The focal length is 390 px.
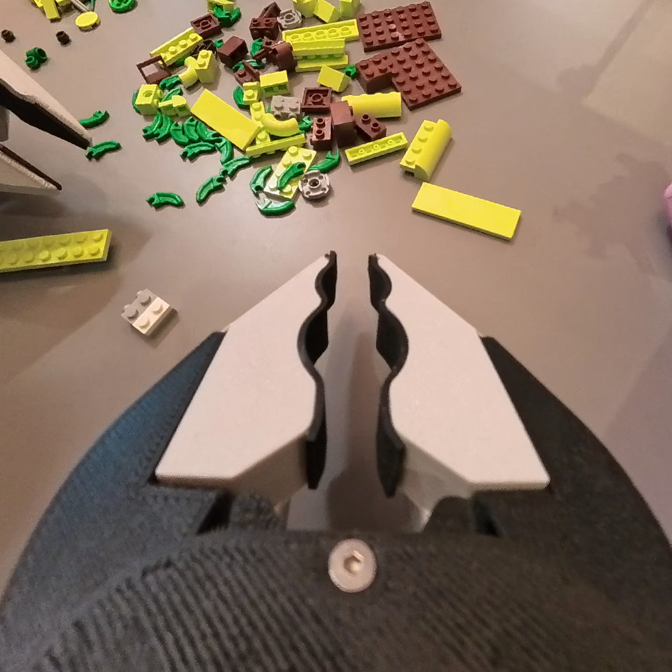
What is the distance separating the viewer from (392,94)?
0.642 ft

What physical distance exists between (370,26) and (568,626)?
28.8cm

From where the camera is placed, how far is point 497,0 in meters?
0.221

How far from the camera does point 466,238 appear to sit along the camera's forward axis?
17.6cm

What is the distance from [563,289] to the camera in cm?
16.2

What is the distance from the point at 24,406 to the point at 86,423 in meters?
0.031

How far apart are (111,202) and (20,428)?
0.115 metres

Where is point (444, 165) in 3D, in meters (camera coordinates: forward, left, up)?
(0.189, -0.057, 0.090)

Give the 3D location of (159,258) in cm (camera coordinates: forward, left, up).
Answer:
(19.5, 8.5, 4.2)

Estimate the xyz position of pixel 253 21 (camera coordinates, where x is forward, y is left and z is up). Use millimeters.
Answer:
(230, 52, 204)

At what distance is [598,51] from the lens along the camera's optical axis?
7.79 inches

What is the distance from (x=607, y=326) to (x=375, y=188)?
0.396 feet

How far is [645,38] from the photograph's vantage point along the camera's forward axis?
19.6cm

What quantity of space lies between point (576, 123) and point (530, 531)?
213mm

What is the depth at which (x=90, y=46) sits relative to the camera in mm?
255

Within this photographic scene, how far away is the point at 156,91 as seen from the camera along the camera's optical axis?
22.4 centimetres

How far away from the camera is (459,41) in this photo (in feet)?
0.704
